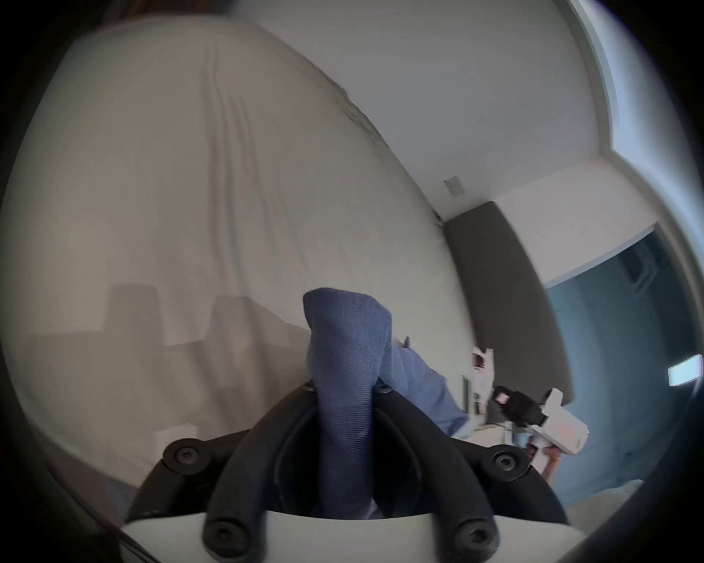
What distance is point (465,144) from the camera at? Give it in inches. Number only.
41.9
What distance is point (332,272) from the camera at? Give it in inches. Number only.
11.2
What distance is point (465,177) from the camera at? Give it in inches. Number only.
50.2
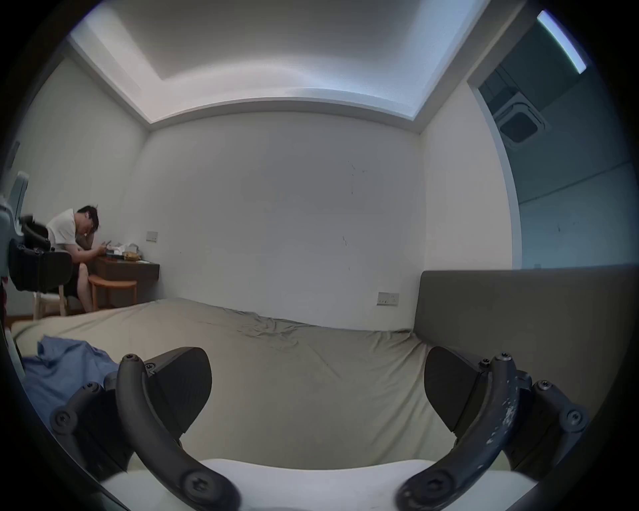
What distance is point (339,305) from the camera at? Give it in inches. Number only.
53.2
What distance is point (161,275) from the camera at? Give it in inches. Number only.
52.2
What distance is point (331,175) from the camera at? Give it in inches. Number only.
56.1
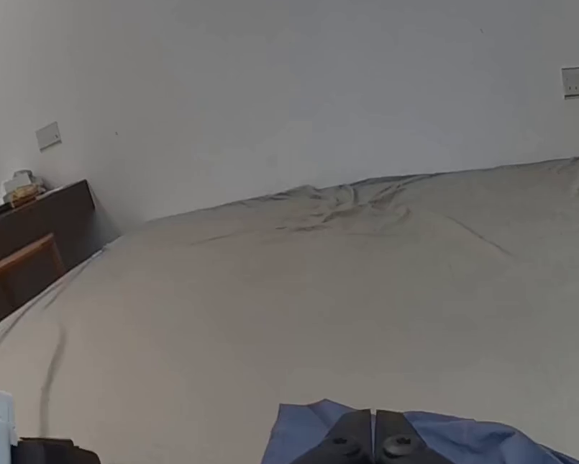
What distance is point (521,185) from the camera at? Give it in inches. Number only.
37.5
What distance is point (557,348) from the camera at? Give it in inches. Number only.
15.2
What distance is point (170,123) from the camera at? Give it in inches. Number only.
59.2
